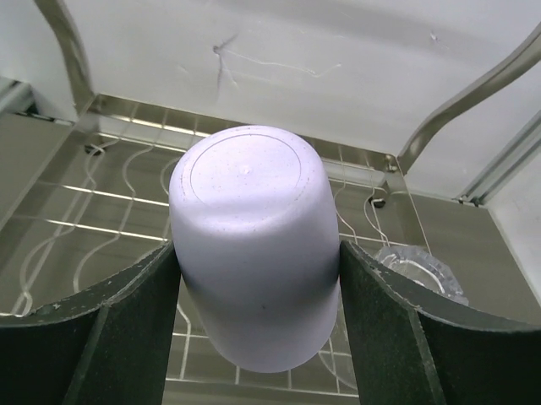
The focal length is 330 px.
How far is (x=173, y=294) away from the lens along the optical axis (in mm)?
130

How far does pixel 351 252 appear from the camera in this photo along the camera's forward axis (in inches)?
5.19

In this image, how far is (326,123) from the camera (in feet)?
1.643

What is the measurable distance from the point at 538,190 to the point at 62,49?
2.055ft

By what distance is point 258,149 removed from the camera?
0.388 ft

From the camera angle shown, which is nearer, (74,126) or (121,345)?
(121,345)

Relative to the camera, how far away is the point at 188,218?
104 millimetres

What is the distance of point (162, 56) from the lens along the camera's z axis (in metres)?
0.433

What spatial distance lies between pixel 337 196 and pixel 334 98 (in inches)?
5.52

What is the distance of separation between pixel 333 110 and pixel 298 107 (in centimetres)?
5.1

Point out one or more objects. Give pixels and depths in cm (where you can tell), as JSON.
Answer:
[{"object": "lavender tumbler", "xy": [249, 228], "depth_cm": 9.9}, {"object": "clear glass", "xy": [420, 274]}, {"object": "dish rack", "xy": [101, 198], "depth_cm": 36.6}]

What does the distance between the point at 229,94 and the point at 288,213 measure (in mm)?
407

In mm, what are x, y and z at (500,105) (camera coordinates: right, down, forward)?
(329, -142, 468)

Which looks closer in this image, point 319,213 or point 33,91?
point 319,213

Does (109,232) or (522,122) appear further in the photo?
(522,122)

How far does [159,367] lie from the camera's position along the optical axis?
0.114m

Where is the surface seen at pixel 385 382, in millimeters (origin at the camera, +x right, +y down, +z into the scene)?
(33, 50, 93)

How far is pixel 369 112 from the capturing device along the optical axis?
0.485 meters
